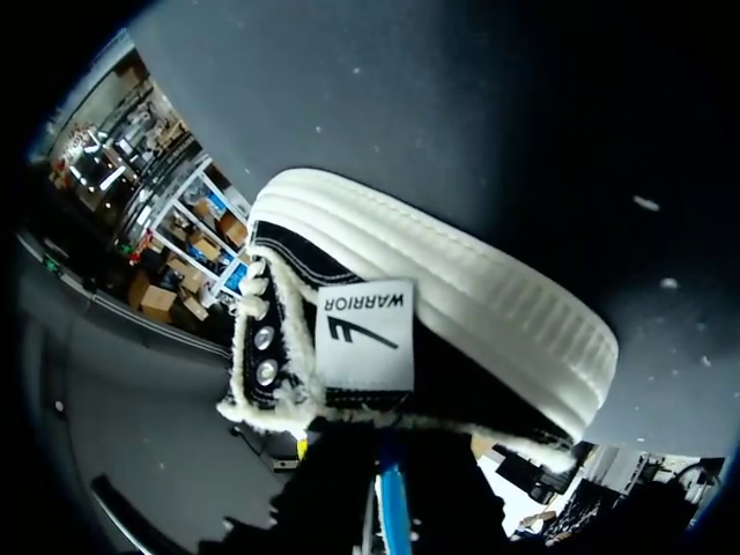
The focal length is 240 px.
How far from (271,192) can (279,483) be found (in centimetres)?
428.5

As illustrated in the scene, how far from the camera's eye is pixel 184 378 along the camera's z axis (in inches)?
105.11

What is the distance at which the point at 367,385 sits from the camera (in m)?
0.081

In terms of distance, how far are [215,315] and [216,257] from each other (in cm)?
131.9

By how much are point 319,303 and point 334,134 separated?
6.6cm

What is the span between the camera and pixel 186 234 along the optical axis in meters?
1.818

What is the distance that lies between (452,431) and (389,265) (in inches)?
2.45

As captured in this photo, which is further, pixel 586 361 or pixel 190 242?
pixel 190 242

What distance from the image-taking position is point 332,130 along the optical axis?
7.1 centimetres

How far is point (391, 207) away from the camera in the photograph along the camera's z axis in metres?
0.091

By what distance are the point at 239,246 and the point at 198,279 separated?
64.0 cm

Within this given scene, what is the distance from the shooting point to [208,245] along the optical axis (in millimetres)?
2049

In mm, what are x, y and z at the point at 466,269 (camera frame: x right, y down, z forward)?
(25, -8, 73)

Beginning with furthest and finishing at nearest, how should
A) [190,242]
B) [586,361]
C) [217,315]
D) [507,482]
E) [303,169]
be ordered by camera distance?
[217,315] > [507,482] > [190,242] > [303,169] > [586,361]

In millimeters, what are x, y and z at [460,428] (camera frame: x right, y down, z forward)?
(24, 42, 66)

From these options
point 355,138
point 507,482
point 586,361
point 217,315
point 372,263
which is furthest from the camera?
point 217,315

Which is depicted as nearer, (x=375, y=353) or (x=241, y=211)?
(x=375, y=353)

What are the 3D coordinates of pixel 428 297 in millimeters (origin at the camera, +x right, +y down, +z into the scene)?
(14, 1, 79)

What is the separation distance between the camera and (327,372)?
86 millimetres

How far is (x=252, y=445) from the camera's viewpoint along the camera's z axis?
2970mm

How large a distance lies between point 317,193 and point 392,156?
0.053 metres

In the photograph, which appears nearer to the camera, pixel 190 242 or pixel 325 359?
pixel 325 359

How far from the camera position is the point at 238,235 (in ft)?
7.681
